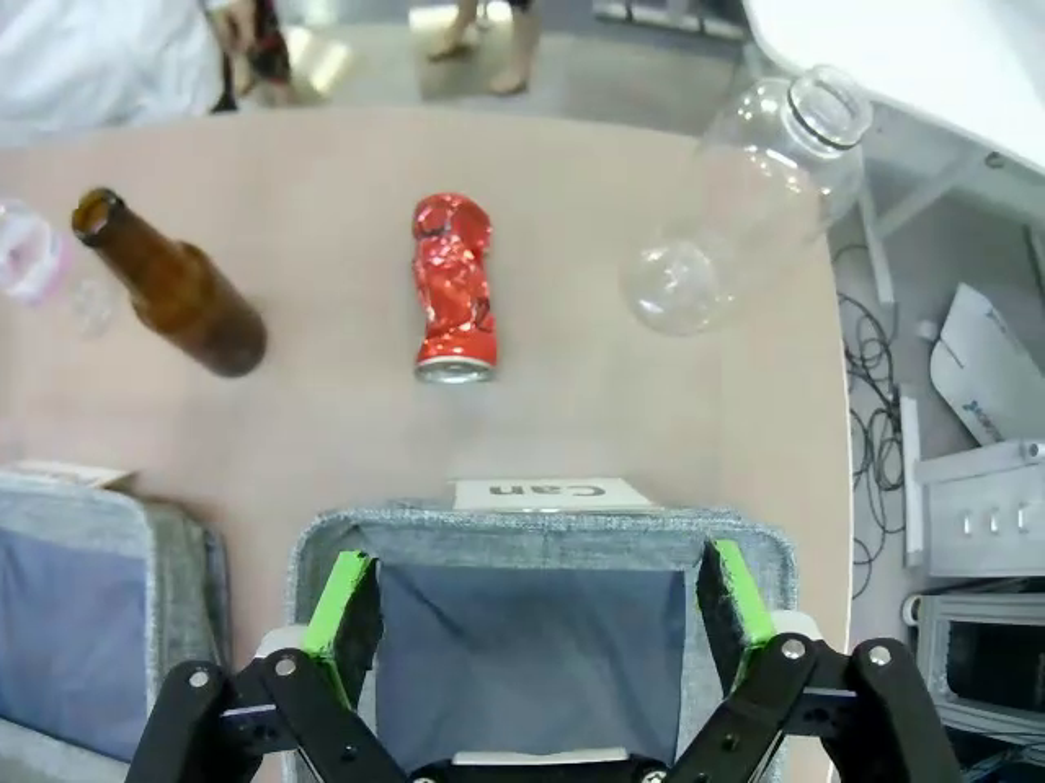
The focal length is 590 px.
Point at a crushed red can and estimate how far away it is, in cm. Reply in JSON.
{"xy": [451, 224], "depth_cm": 37.2}
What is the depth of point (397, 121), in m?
0.44
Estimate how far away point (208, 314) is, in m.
0.30
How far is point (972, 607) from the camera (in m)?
0.99
